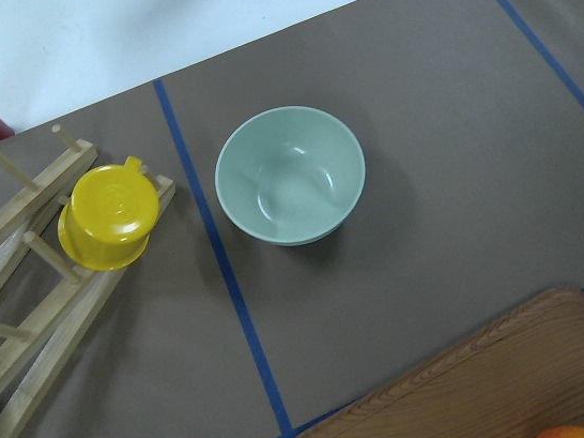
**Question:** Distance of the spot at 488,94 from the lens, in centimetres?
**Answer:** 52.9 cm

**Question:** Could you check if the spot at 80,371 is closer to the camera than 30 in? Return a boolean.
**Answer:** true

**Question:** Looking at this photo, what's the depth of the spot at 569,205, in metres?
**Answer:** 0.471 m

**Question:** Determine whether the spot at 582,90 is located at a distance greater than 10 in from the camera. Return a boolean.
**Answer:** true

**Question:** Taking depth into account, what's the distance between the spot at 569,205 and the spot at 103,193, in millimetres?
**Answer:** 419 mm

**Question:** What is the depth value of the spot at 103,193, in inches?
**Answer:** 15.0 in

